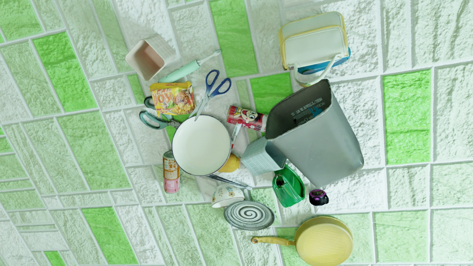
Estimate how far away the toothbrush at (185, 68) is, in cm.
99.4
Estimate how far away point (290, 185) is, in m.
1.008
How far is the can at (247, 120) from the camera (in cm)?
101.3
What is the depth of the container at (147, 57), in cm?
95.4
